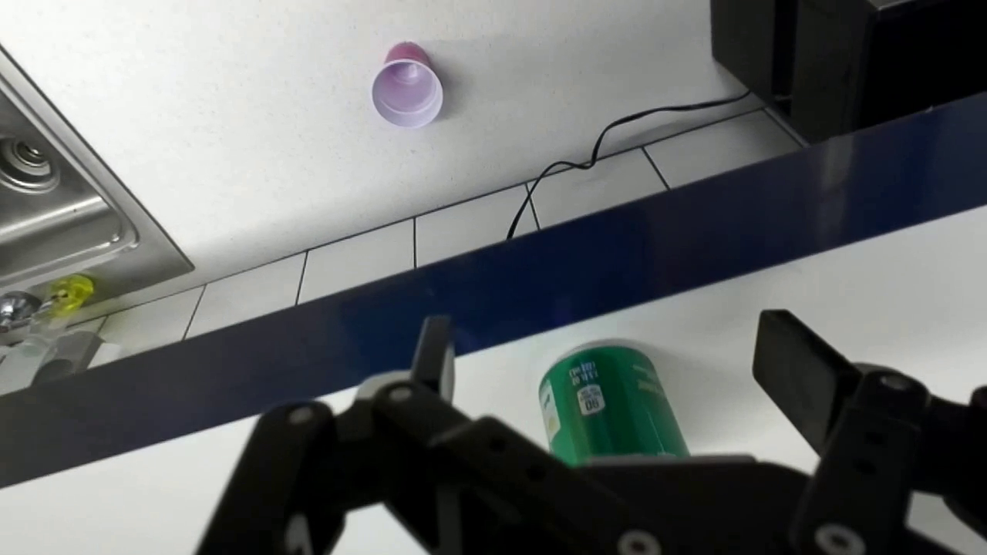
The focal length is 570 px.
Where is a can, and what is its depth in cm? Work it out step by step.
Pixel: (612, 400)
Edge pixels: (541, 406), (666, 396)
Size in pixels = sqrt((666 - 541)**2 + (406 - 396)**2) = 125 px
Real size ~ 5.5 cm
Distance from the camera = focal length * real size / size in pixels = 570 * 5.5 / 125 = 25.1 cm
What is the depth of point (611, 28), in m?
0.81
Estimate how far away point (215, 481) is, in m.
0.29
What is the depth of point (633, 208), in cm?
29.9
